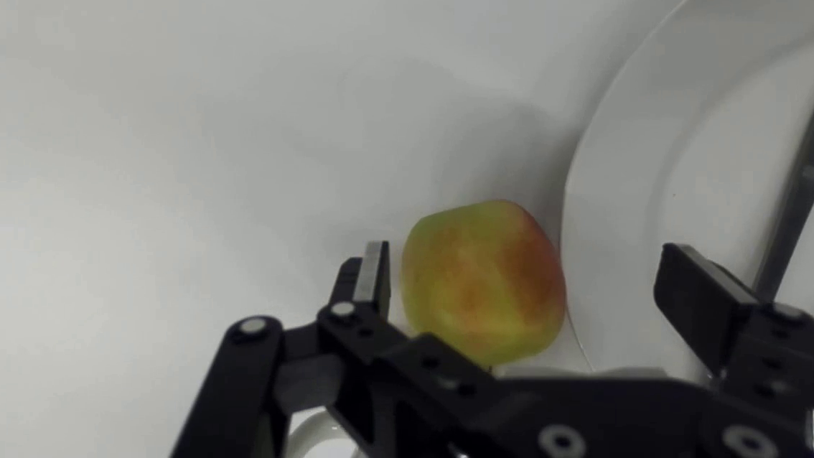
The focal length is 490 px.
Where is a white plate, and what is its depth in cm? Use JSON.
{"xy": [688, 146], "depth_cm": 21.6}
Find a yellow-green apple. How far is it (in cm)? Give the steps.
Position in the image: (480, 277)
Opposite edges: (465, 206), (499, 363)
Apparent span = sqrt((499 - 465)**2 + (363 - 206)**2) = 161 px
Real span ~ 6.3 cm
Depth = focal length * real span / apparent span = 490 * 6.3 / 161 = 19.2 cm
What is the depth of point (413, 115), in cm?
23.2
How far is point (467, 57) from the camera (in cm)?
22.3
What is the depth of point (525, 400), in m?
0.078
